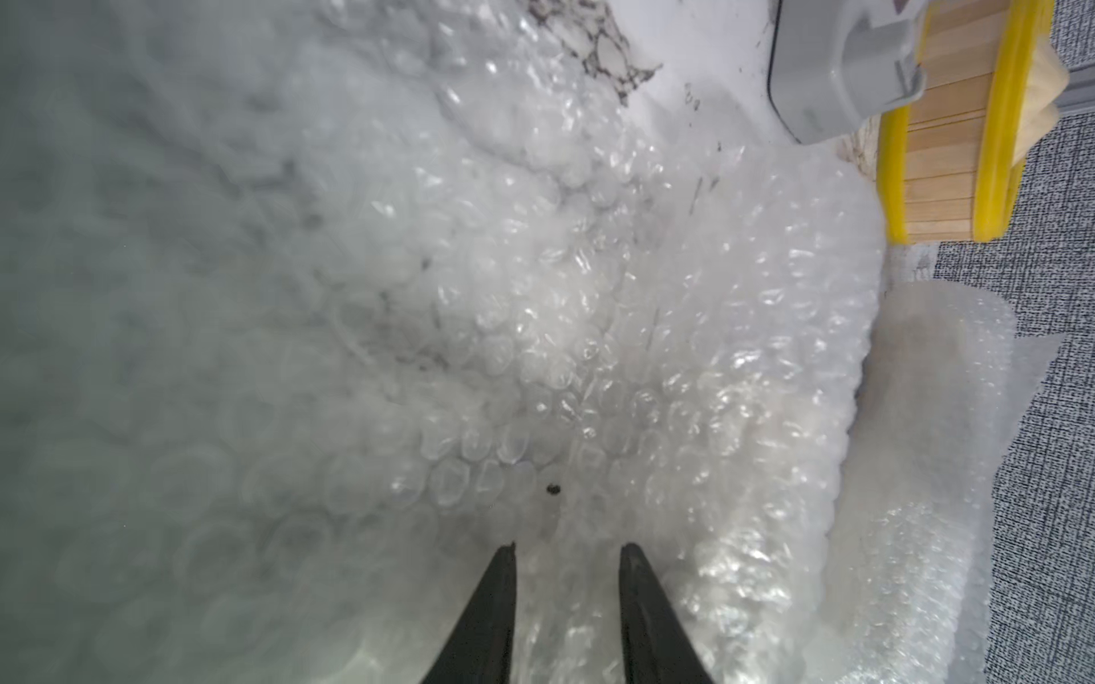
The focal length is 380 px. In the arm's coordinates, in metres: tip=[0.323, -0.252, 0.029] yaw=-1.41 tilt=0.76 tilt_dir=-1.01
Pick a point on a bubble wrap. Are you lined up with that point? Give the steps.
Bubble wrap: pixel (382, 295)
Spot straight below the gripper: (528, 539)
Error right in the picture ≈ -0.031 m
Error up in the picture ≈ 0.063 m
Picture right, in the arm's axes = (cos(yaw), sin(yaw)) = (cos(-1.41), sin(-1.41)) = (0.160, -0.987)
Picture up, in the arm's axes = (-sin(yaw), cos(yaw)) = (0.987, 0.160)
Move = error right × picture right + error up × picture up = -0.031 × (0.160, -0.987) + 0.063 × (0.987, 0.160) = (0.057, 0.041) m
New position = tip + move = (0.323, -0.252) + (0.057, 0.041) = (0.380, -0.211) m
Length of the move = √(0.057² + 0.041²) = 0.070 m
Lined up (within 0.02 m)? 0.070 ≥ 0.02, so no
